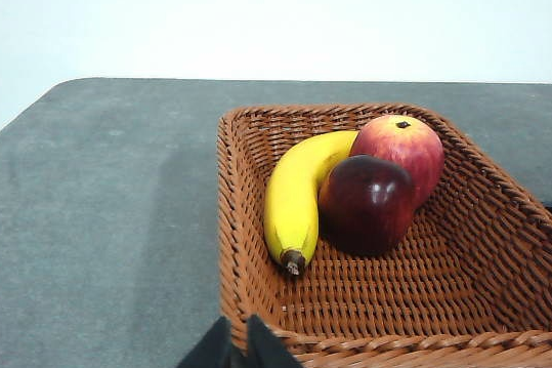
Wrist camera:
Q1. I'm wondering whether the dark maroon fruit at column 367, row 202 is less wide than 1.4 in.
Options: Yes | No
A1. No

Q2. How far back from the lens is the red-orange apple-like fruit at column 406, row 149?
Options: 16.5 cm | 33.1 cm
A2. 33.1 cm

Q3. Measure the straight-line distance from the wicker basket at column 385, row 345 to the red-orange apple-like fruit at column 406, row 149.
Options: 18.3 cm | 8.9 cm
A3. 18.3 cm

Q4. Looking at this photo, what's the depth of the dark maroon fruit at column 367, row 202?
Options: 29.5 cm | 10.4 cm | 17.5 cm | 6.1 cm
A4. 29.5 cm

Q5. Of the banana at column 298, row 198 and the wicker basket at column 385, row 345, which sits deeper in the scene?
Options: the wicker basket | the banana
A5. the banana

